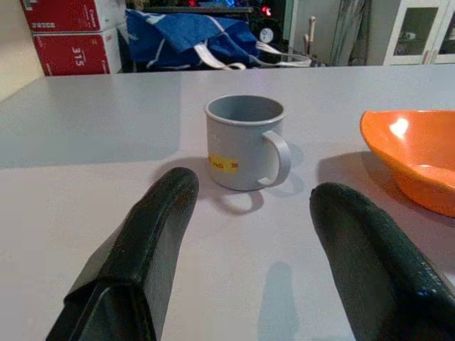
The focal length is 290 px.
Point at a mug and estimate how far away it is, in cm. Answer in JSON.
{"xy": [261, 163], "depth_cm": 27.9}
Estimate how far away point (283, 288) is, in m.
0.208
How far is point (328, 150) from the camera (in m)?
0.379
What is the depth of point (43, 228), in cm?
25.9
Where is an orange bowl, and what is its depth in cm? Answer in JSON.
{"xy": [413, 140], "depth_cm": 33.9}
